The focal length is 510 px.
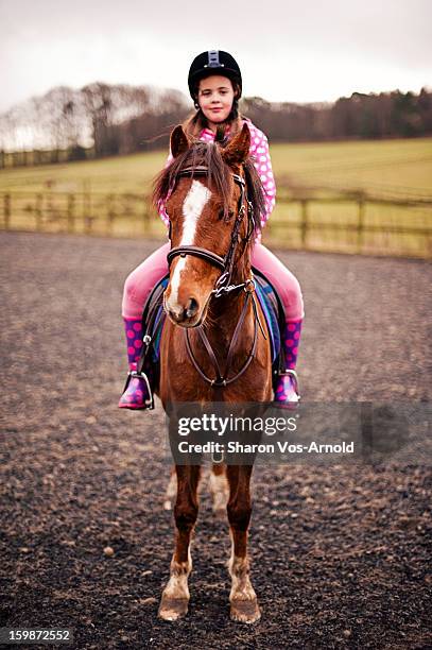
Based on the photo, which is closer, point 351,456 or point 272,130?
point 351,456

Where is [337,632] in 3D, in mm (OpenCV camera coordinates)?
(675, 1714, 2846)

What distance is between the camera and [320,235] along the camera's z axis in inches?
714

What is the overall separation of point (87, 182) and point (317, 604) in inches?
796

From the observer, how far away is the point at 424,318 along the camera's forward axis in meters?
9.52

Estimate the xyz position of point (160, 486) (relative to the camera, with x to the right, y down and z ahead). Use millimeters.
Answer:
(-483, 1416, 4465)

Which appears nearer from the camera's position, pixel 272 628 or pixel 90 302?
pixel 272 628

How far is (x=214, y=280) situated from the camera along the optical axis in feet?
7.13

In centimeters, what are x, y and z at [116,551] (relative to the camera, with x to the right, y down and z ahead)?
(-70, 159, 357)

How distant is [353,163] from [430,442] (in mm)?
10471

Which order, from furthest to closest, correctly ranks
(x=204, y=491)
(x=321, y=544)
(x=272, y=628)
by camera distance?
(x=204, y=491) > (x=321, y=544) > (x=272, y=628)

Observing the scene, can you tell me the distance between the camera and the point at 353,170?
47.9 feet

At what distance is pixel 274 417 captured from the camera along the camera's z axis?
4.02 m

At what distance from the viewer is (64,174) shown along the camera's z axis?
47.9 feet

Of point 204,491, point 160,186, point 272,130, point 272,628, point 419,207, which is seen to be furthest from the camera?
point 419,207

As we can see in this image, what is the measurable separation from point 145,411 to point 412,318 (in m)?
5.81

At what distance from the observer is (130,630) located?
9.42ft

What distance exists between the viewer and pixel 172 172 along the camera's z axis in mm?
2250

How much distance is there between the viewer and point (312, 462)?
15.9 feet

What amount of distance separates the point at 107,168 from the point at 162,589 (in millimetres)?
14137

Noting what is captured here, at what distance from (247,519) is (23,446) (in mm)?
2821

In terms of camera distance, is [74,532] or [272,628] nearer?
[272,628]

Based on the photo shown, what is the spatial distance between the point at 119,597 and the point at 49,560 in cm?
62
